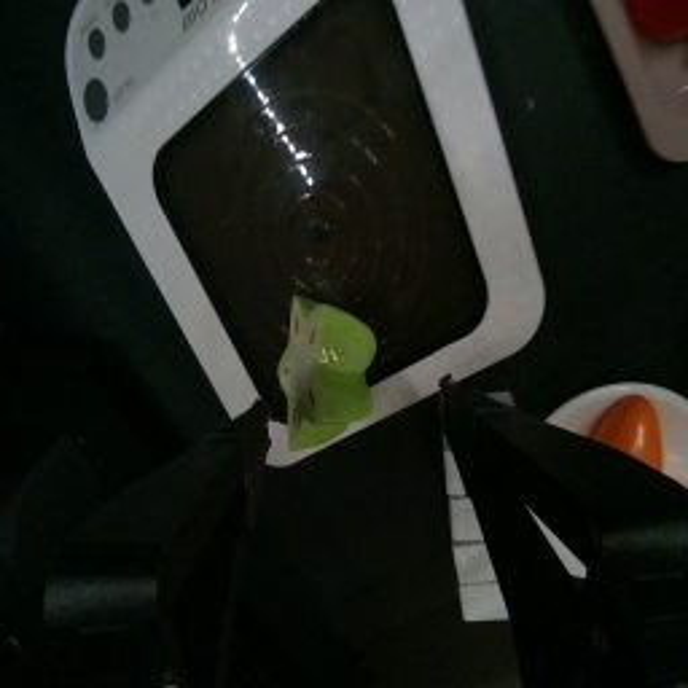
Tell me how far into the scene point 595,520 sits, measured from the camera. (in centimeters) Roughly 7.2 cm
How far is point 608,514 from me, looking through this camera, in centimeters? Roughly 7.2 cm
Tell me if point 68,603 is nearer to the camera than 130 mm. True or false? True
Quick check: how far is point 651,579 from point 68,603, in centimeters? Roughly 9.8 cm
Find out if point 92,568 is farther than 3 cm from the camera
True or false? True
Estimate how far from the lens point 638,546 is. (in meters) Roughly 0.071 m
